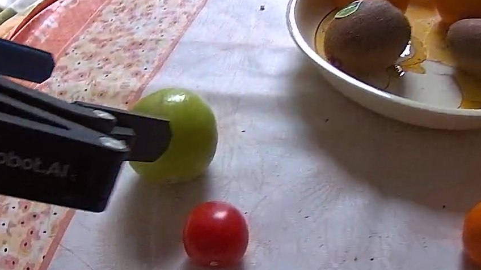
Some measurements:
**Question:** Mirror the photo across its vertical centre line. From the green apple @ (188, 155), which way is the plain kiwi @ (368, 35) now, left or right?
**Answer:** left

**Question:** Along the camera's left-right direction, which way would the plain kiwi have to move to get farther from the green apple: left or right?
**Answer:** right

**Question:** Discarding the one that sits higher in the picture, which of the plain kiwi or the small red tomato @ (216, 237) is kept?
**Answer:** the small red tomato

